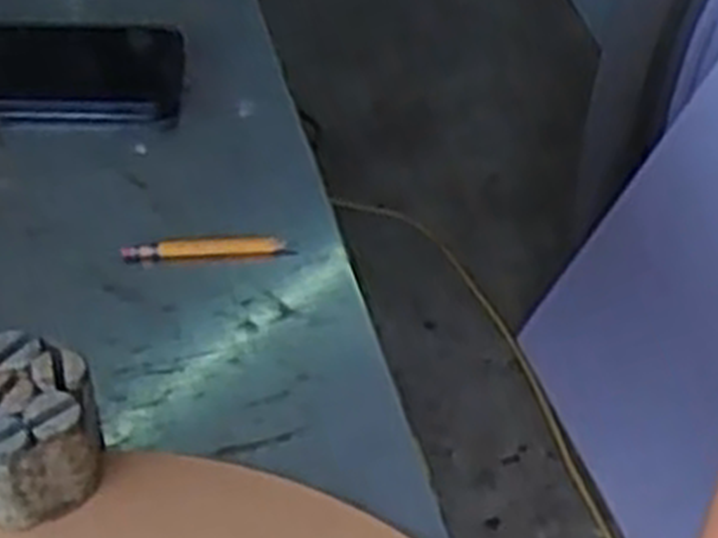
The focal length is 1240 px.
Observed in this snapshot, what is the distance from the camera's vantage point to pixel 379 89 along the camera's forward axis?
75.11 inches

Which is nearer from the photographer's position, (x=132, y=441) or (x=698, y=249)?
(x=132, y=441)

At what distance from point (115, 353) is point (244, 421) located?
79 millimetres

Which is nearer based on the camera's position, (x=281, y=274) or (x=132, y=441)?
(x=132, y=441)

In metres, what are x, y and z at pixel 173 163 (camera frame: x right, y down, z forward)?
(-0.106, -0.060, 0.717)

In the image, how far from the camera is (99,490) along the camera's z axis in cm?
55.6

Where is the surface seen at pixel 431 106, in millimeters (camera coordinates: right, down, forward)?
(108, -243, 1903)

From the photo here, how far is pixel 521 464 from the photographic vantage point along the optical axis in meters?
1.459

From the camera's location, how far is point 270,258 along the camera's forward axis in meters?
0.665

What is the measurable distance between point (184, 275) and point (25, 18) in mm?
231

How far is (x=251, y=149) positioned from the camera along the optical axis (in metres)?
0.726

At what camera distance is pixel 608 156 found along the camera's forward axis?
1637 millimetres

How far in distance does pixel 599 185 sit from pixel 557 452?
36.6cm

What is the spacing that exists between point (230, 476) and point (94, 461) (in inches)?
2.51

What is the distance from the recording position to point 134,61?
757mm

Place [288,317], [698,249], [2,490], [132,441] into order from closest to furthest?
[2,490] < [132,441] < [288,317] < [698,249]

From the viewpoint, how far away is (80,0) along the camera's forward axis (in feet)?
2.659

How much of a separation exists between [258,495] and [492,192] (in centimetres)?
117.8

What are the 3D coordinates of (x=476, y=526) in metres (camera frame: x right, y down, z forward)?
(0.134, 0.293, 1.402)

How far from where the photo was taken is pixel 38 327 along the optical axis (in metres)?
0.626

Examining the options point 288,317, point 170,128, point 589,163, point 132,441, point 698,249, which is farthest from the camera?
point 589,163

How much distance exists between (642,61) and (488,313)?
0.365m

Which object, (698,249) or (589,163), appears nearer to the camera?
(698,249)
